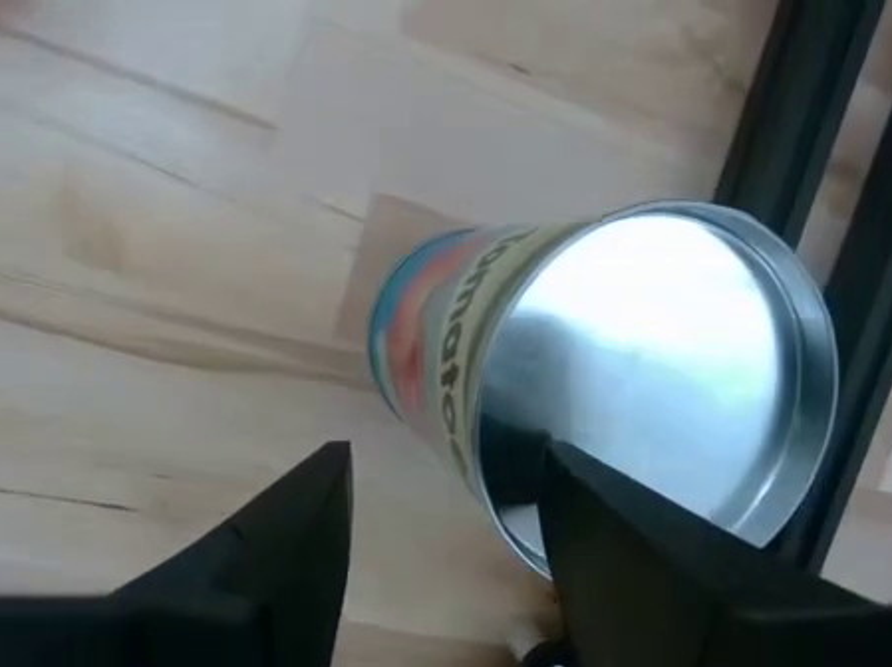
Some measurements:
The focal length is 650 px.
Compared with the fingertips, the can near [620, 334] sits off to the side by 2.9cm to the right.
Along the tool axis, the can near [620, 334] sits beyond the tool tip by 0.8cm.
